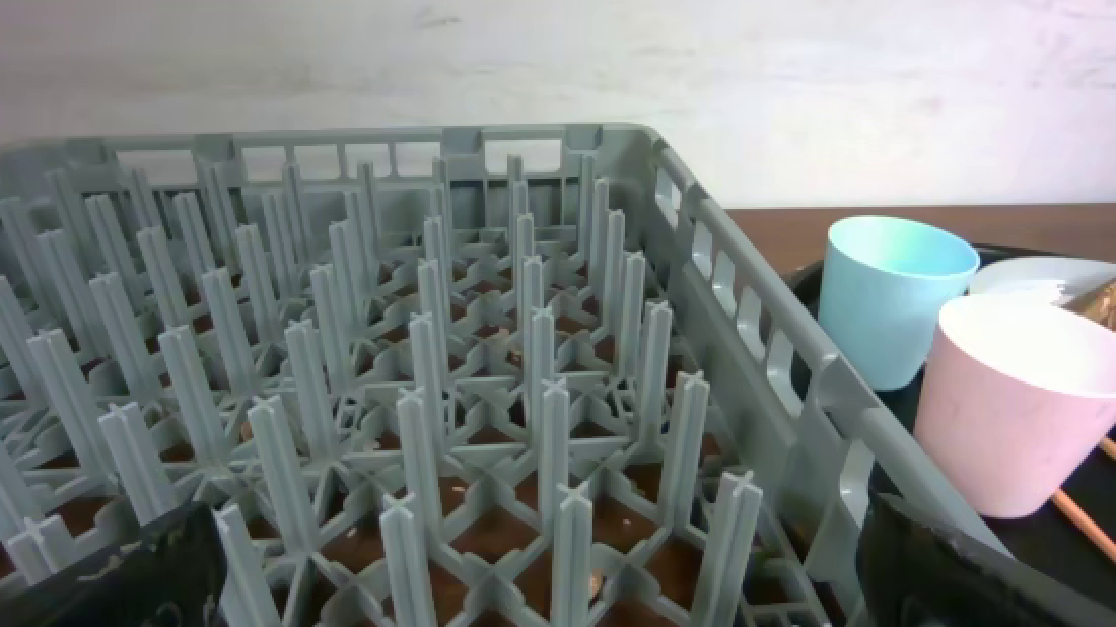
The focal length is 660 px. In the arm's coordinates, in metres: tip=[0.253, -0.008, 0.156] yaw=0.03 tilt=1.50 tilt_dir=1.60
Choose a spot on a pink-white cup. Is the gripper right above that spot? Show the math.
Pink-white cup: at (1019, 414)
Where the gripper would land: below the image
Offset right in the image ≈ 0.204 m
Offset up in the image ≈ 0.151 m
Image right, in the arm's axes = (cos(yaw), sin(yaw)) = (cos(0.03), sin(0.03)) = (1.000, 0.030)
Image up, in the arm's axes = (-sin(yaw), cos(yaw)) = (-0.030, 1.000)
Move = offset right × image right + offset up × image up = 0.204 × (1.000, 0.030) + 0.151 × (-0.030, 1.000) = (0.199, 0.157) m
Goal = tip + move = (0.253, -0.008) + (0.199, 0.157) = (0.452, 0.149) m
Distance to move = √(0.199² + 0.157²) = 0.253 m
Lined up (within 0.02 m)? 0.253 ≥ 0.02, so no
